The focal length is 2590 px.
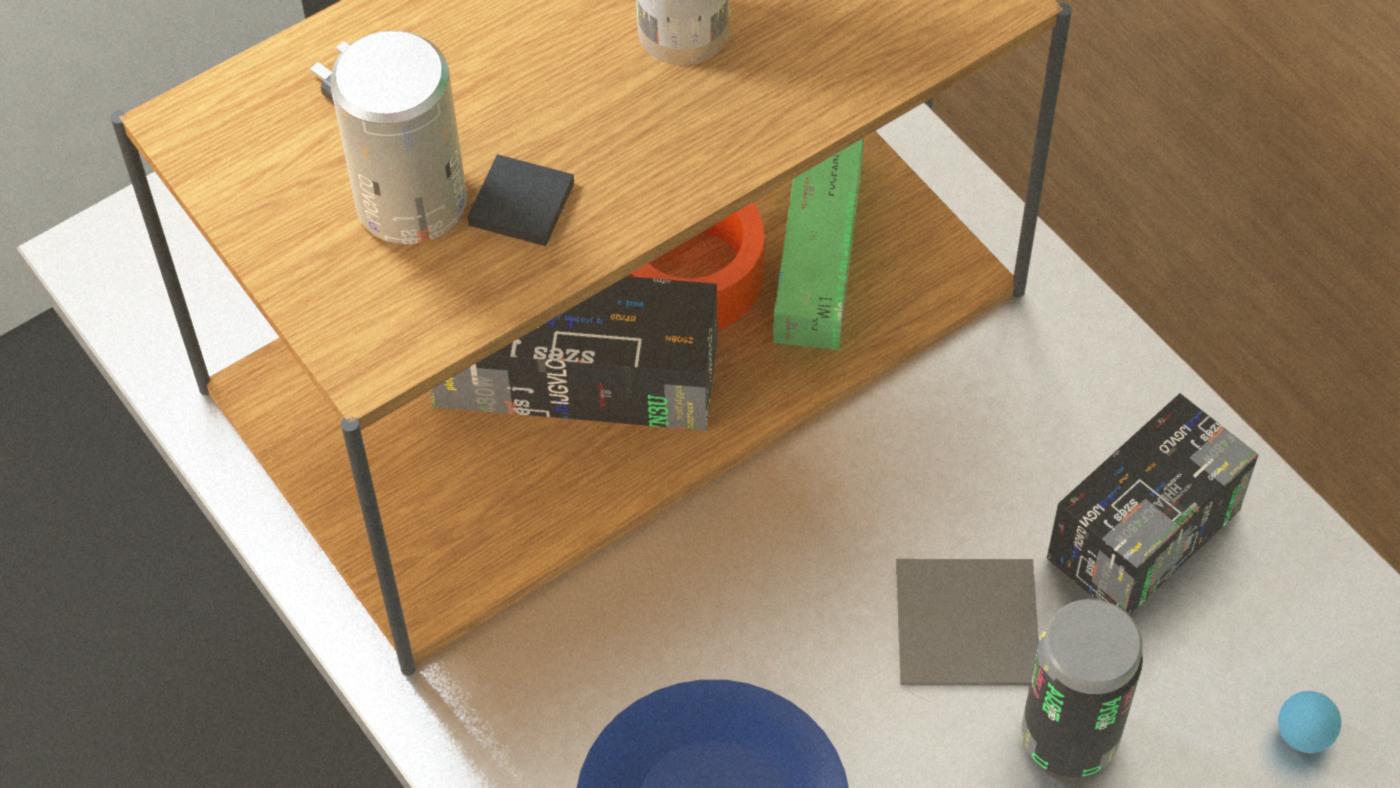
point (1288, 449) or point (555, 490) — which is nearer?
point (555, 490)

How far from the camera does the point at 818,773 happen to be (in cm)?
165.7

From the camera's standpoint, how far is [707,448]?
5.868ft

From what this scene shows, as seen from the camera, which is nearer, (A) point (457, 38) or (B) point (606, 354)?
(A) point (457, 38)

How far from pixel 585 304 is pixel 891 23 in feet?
1.00

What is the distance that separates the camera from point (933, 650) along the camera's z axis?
1.71m

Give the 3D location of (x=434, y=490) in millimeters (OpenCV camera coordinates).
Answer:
(-182, 66, 1773)

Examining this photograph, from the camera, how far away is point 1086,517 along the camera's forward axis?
1.68m

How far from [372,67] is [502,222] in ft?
0.43

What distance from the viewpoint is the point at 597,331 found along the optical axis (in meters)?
1.75

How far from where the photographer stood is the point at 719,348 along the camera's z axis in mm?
1833

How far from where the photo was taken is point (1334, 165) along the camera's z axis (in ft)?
6.89

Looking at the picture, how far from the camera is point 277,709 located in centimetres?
257.2

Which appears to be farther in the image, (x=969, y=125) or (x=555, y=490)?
(x=969, y=125)

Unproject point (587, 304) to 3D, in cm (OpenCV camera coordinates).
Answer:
(-7.7, -6.1, 176.5)

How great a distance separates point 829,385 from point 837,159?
0.574 feet

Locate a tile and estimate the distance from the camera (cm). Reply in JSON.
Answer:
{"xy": [966, 621], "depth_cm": 172.3}
